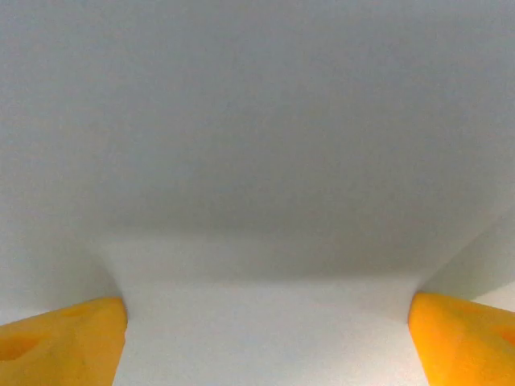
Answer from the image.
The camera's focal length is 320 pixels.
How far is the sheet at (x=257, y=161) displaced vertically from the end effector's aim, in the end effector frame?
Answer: Up: 4.7 cm
